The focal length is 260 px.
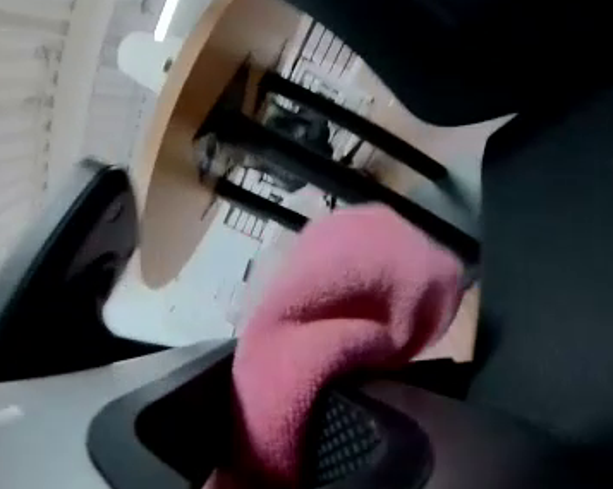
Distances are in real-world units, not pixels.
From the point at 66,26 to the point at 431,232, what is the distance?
316.9cm

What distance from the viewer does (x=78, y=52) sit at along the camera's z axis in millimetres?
1396

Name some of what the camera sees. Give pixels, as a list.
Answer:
- pink cloth (332, 297)

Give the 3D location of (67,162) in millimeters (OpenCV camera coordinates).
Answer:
(-2457, -814, 1918)

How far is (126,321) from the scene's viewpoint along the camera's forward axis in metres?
3.211

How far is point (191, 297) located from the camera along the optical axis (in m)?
4.272

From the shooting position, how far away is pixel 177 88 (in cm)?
22.5

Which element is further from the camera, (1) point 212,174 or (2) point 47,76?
(2) point 47,76

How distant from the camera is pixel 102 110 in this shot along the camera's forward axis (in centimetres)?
242.2

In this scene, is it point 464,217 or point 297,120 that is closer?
point 464,217

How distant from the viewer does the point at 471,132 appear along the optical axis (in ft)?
2.595

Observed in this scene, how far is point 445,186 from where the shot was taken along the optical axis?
0.847 m

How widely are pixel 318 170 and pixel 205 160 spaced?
23.3 cm

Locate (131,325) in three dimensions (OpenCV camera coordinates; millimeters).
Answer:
(-2509, 1251, 3218)

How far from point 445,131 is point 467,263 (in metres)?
0.616

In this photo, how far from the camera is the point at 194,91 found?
0.264 metres

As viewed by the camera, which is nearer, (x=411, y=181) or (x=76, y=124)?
(x=411, y=181)

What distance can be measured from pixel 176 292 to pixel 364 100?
410.3 cm
